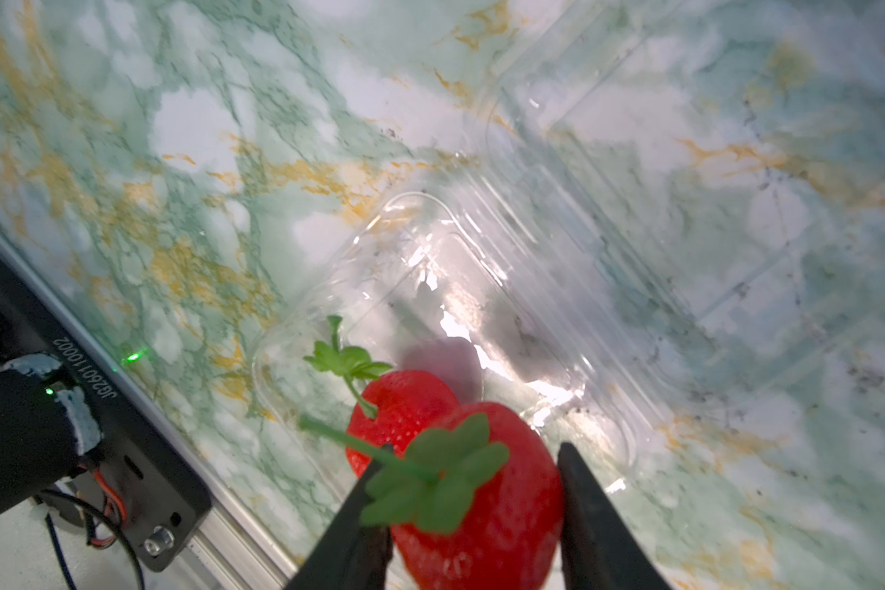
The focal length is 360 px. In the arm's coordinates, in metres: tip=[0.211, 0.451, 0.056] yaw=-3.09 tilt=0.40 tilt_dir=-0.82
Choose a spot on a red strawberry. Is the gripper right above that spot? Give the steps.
Red strawberry: pixel (479, 497)
Where the gripper would land: (466, 464)
Offset right in the image ≈ 0.010 m
Offset up in the image ≈ 0.015 m (measured parallel to the ground, though from here the point appears below the landing spot)
Image right, in the arm's axes = (cos(yaw), sin(yaw)) = (cos(-3.09), sin(-3.09)) = (-0.999, -0.052)
Image up, in the arm's axes = (-sin(yaw), cos(yaw)) = (0.052, -0.999)
Move = offset right × image right + offset up × image up = 0.010 × (-0.999, -0.052) + 0.015 × (0.052, -0.999) = (-0.009, -0.016) m
Goal = tip + move = (0.211, 0.451) + (-0.009, -0.016) = (0.202, 0.435) m
Distance to move = √((-0.009)² + (-0.016)²) = 0.018 m
Lined up (within 0.02 m)? 0.018 < 0.02, so yes
